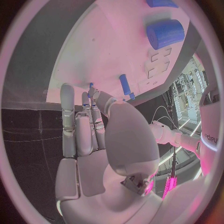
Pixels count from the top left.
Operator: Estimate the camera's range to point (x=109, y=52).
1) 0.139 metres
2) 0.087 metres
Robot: 2)
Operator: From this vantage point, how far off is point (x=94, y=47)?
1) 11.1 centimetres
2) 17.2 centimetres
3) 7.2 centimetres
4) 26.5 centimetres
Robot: 3)
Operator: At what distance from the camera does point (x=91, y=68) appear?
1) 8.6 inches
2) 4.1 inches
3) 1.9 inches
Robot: 2)
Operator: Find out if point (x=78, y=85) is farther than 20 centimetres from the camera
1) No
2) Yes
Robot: 1)
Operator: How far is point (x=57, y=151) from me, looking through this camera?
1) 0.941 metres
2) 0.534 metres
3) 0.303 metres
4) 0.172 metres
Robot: 2)
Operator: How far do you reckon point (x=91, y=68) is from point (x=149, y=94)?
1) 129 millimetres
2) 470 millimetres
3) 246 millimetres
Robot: 2)
